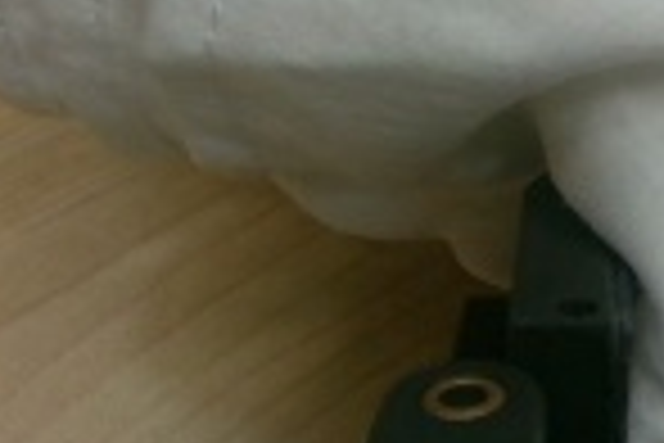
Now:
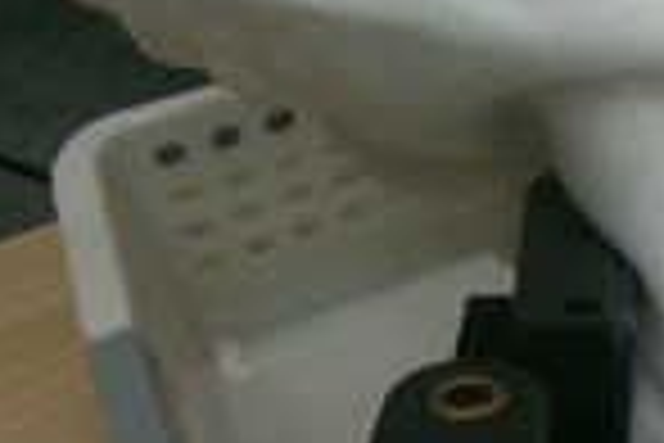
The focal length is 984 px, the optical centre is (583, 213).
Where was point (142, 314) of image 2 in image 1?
out of view
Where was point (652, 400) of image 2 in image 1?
moved
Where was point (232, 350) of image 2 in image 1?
out of view
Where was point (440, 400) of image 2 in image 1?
on the gripper
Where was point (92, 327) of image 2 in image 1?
out of view
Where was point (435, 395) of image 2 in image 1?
on the gripper
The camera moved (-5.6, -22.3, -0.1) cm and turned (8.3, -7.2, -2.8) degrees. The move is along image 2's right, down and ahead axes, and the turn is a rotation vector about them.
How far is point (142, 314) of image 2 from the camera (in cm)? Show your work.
Same point in image 1: out of view, so can't triangulate
Depth ≈ 23.0 cm
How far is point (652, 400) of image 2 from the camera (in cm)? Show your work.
Same point in image 1: it moved, so can't triangulate
Depth ≈ 8.7 cm
